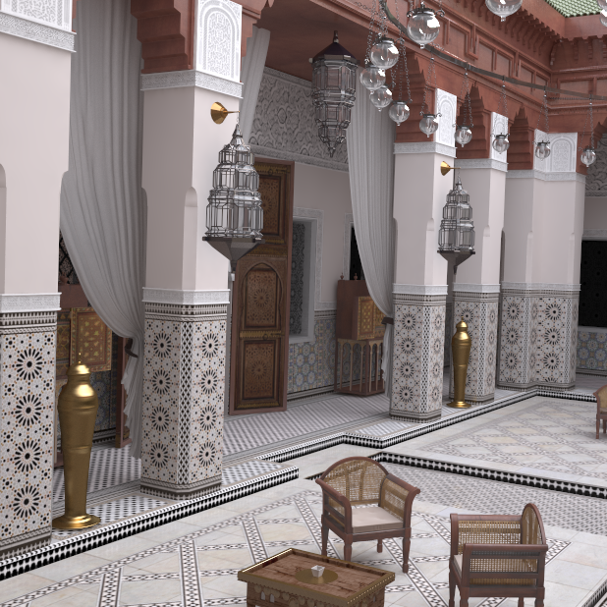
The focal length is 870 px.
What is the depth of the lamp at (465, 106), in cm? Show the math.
Edges: (466, 70), (463, 146)
True span ≈ 33.7 cm
Apparent span = √((466 - 463)² + (146 - 70)²) = 76 px
Depth = focal length × true span / apparent span = 870 × 33.7 / 76 = 385.8 cm
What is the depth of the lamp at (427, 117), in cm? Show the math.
Edges: (432, 52), (422, 132)
True span ≈ 33.1 cm
Apparent span = √((432 - 422)² + (132 - 52)²) = 81 px
Depth = focal length × true span / apparent span = 870 × 33.1 / 81 = 355.5 cm
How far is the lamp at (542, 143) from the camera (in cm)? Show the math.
Edges: (543, 91), (542, 160)
True span ≈ 34.3 cm
Apparent span = √((543 - 542)² + (160 - 91)²) = 69 px
Depth = focal length × true span / apparent span = 870 × 34.3 / 69 = 432.5 cm
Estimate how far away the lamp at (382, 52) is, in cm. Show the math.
Edges: (378, 0), (378, 109)
True span ≈ 38.9 cm
Apparent span = 109 - 0 = 109 px
Depth = focal length × true span / apparent span = 870 × 38.9 / 109 = 310.5 cm
